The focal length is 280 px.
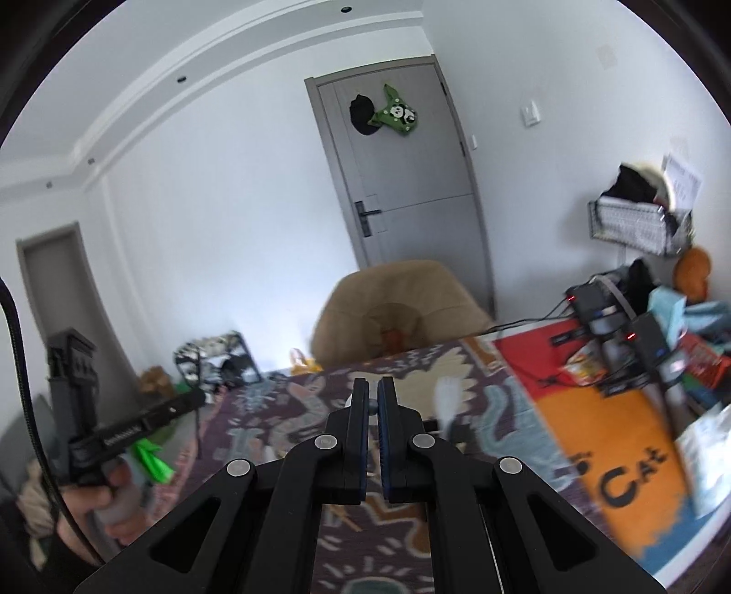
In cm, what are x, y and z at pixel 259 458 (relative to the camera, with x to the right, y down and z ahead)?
(-20.5, 26.7, 44.7)

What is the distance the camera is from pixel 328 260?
5.896ft

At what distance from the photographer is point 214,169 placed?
153.3 centimetres

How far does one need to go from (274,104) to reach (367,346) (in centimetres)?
166.9

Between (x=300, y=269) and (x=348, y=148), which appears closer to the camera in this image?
(x=348, y=148)

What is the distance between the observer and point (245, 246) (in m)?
1.750

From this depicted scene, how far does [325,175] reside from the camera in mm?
1584

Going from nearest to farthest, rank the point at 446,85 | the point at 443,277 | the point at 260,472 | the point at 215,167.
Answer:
the point at 260,472 → the point at 443,277 → the point at 446,85 → the point at 215,167

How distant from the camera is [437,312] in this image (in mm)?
757

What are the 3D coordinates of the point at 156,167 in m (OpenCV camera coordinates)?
(-1.651, -1.141, 1.473)

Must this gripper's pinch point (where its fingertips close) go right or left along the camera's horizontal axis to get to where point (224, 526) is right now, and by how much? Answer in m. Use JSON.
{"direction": "left", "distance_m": 0.035}

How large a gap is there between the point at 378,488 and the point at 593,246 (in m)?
0.917

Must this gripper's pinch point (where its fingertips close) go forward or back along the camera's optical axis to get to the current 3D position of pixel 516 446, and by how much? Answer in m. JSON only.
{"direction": "forward", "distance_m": 0.208}

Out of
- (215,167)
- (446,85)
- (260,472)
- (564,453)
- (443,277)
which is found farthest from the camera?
(215,167)

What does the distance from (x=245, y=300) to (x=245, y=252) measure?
0.350 m

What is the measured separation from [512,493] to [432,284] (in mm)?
747

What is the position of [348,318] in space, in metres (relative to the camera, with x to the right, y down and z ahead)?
(-0.066, 0.010, 0.877)

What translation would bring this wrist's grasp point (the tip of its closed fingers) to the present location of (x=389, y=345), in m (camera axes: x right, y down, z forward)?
(0.058, 0.055, 0.719)

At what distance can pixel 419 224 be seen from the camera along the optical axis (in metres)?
1.707

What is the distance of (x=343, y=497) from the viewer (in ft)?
0.228

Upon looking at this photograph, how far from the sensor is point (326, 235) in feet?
5.690

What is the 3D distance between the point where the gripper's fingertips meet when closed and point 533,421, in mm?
366

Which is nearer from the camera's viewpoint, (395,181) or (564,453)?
(564,453)

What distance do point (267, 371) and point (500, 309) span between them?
1.827m

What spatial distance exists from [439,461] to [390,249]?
176.6 cm

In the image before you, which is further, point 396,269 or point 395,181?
point 395,181

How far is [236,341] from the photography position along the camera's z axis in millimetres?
1924
